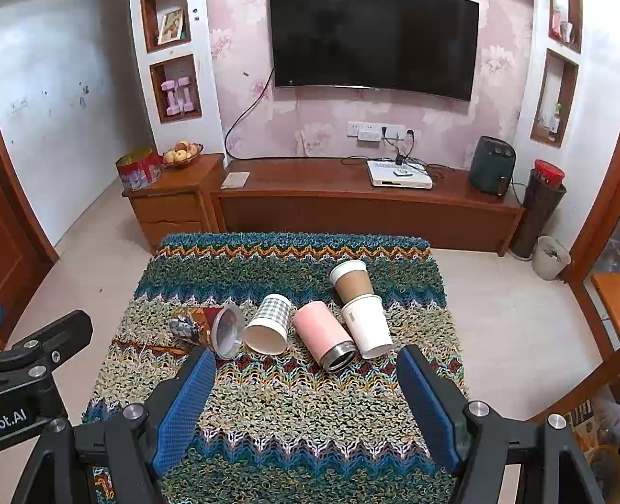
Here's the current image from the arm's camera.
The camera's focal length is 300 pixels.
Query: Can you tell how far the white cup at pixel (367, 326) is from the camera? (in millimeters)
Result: 430
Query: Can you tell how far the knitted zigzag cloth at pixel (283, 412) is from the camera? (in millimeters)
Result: 383
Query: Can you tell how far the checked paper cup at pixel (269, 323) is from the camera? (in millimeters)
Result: 423
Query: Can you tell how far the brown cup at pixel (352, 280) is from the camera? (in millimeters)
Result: 497
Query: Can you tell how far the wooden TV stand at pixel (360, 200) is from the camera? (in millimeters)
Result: 1410
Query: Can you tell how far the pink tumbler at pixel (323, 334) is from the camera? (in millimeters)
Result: 423
